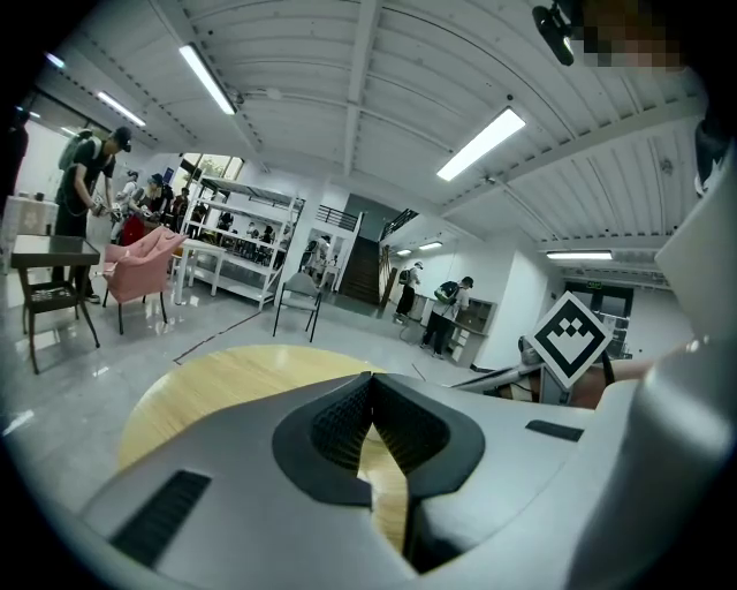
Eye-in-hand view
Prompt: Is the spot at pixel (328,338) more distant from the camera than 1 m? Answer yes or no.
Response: Yes

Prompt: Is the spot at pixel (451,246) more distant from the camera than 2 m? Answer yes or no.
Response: Yes

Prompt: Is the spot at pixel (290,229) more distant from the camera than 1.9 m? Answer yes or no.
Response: Yes

